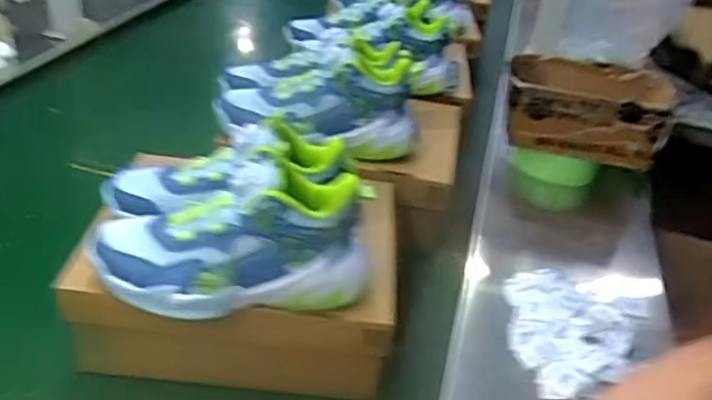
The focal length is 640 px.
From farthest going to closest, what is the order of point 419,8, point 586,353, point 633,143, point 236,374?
point 419,8 → point 633,143 → point 586,353 → point 236,374

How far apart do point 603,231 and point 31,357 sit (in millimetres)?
809

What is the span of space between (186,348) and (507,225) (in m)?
0.58

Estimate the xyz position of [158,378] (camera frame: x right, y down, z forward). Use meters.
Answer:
(-0.193, 0.174, 0.630)

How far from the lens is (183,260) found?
0.54 meters

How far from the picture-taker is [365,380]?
61.3 cm

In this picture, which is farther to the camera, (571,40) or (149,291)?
(571,40)

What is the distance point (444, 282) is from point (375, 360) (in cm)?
30.0

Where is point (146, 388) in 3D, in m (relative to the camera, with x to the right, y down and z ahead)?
(-0.202, 0.182, 0.622)

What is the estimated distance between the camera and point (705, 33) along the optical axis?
5.235ft

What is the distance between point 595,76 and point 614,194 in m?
0.21

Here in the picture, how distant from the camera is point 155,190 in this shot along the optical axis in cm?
62.5

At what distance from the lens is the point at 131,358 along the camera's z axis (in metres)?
0.61

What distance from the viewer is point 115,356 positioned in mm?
619

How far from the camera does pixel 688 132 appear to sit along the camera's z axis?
1.27 meters

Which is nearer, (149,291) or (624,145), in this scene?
(149,291)

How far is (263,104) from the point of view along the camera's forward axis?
799 mm

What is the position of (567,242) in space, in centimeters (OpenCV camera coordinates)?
(33.4, 6.7, 101.7)

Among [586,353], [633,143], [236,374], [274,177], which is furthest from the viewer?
[633,143]

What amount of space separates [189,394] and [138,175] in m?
0.22

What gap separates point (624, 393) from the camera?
397mm

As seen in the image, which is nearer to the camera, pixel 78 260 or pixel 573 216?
pixel 78 260

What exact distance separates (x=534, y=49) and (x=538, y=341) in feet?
1.84
